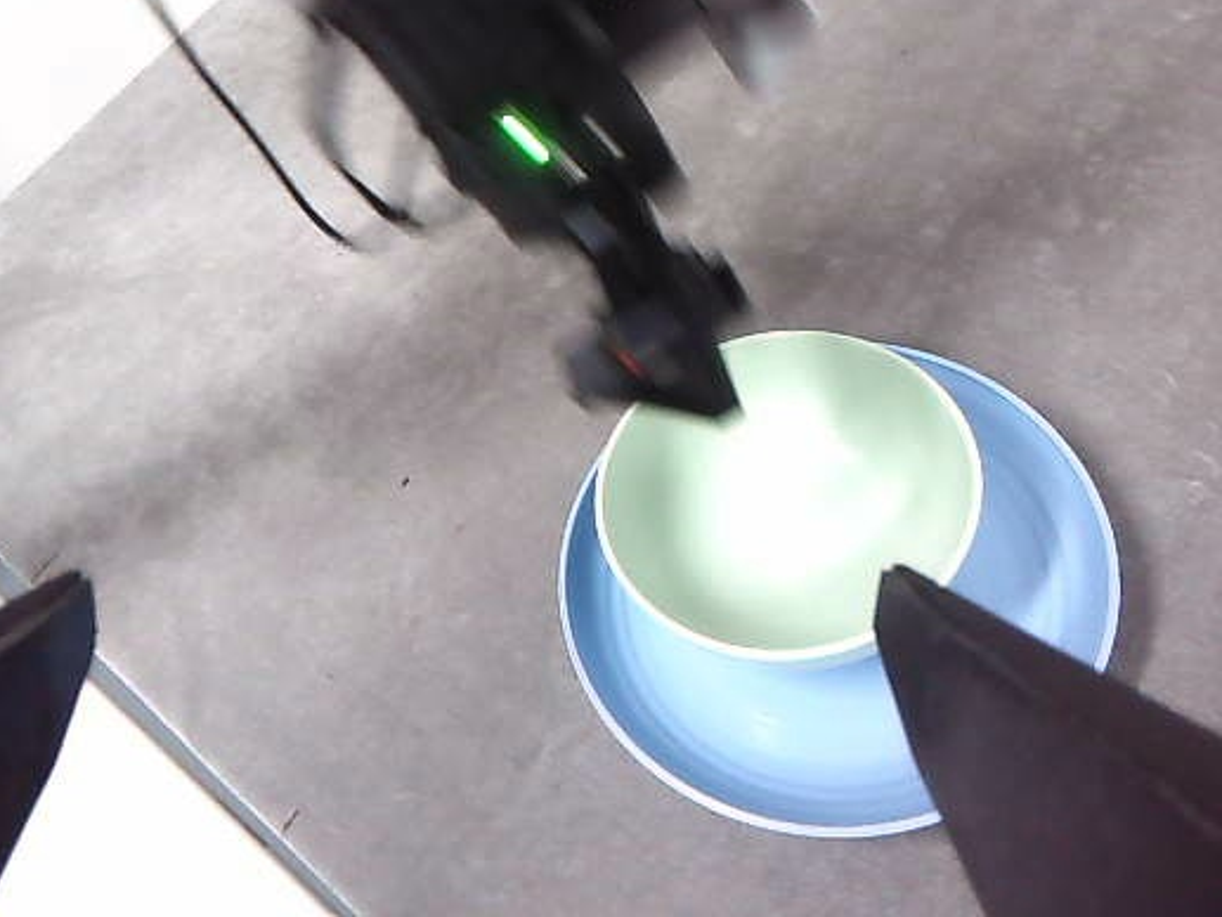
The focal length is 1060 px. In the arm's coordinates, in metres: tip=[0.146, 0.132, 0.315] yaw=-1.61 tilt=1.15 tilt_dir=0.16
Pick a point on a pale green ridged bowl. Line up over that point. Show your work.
Pale green ridged bowl: at (790, 488)
Going straight down, the gripper lands: below the image
Offset right in the image ≈ 0.018 m
Offset up in the image ≈ 0.197 m
Image right, in the arm's axes = (cos(yaw), sin(yaw)) = (cos(-1.61), sin(-1.61)) = (-0.039, -0.999)
Image up, in the arm's axes = (-sin(yaw), cos(yaw)) = (0.999, -0.039)
Move = offset right · image right + offset up · image up = 0.018 · (-0.039, -0.999) + 0.197 · (0.999, -0.039) = (0.196, -0.026) m
Target = tip + move = (0.146, 0.132) + (0.196, -0.026) = (0.342, 0.106) m
Distance to move = √(0.196² + (-0.026)²) = 0.198 m
Already lined up (within 0.02 m)? 0.198 ≥ 0.02, so no
